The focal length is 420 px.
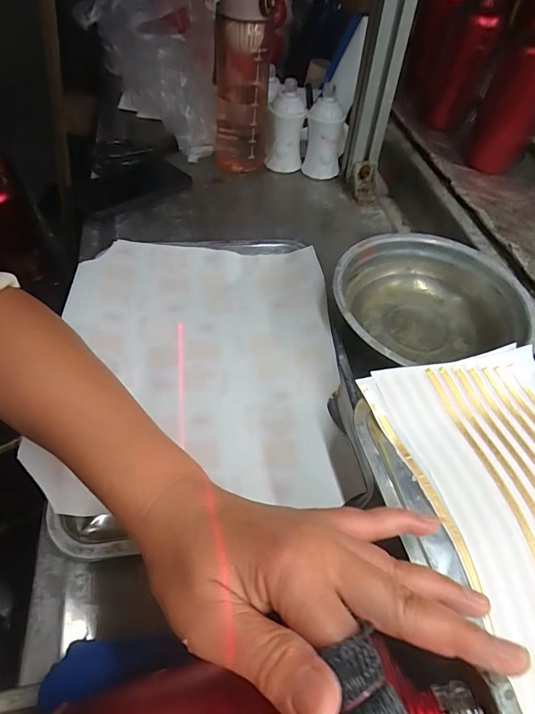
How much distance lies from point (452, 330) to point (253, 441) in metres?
0.261

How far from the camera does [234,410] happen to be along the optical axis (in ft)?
1.271

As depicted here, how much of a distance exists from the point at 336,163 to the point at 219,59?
8.50 inches

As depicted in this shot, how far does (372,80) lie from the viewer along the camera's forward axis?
0.526 m

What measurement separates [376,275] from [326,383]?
0.555 ft

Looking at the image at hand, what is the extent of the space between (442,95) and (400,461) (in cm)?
68.4

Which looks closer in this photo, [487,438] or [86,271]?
[487,438]

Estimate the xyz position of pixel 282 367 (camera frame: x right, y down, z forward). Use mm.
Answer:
(15, 10, 419)

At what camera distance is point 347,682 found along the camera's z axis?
0.144 meters

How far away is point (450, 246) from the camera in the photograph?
477 mm

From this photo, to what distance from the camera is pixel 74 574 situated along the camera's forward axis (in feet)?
0.955

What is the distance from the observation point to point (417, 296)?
49.4 centimetres

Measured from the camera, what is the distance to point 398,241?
483 mm

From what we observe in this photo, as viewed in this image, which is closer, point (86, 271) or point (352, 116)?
point (86, 271)

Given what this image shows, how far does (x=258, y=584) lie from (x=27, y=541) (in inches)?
26.02

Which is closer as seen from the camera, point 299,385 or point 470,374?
point 470,374

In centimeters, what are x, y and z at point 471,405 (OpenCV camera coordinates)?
(16.8, 4.0, 34.3)

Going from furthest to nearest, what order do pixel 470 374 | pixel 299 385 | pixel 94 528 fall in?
pixel 299 385 → pixel 470 374 → pixel 94 528

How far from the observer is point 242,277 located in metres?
0.501

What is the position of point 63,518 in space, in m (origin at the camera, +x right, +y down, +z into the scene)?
(-0.147, 0.117, 0.302)

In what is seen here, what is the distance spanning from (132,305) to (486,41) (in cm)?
65.1

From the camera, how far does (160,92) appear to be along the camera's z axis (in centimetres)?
63.7

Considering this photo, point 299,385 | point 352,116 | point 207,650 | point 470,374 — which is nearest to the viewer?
point 207,650
